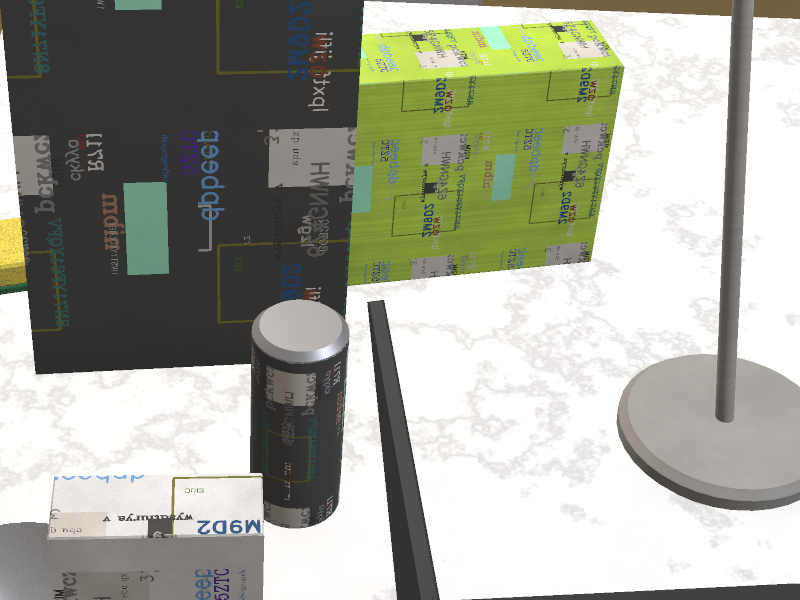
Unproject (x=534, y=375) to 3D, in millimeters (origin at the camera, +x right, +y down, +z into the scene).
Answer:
(89, 50, 1049)

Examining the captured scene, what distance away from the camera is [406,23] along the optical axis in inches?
56.06

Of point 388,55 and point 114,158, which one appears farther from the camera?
point 388,55

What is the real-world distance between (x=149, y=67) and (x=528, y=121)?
284 millimetres

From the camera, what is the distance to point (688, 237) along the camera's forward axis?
1.187 meters

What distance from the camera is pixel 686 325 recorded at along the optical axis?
1.102 metres

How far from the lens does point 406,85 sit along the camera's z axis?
3.351 ft

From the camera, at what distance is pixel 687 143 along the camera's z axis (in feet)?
4.244

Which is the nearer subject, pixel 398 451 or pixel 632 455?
pixel 398 451

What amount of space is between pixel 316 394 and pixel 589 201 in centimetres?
33.7

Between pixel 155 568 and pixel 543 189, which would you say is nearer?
pixel 155 568

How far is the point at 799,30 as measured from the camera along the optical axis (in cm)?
146.4

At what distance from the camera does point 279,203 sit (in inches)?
37.92

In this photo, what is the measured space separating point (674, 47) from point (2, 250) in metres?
0.649

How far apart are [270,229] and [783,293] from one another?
39.3cm

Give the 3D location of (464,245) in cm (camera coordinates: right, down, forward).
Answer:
(4.5, -3.8, 111.5)

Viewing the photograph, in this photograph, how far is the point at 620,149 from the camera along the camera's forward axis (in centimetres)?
127.9
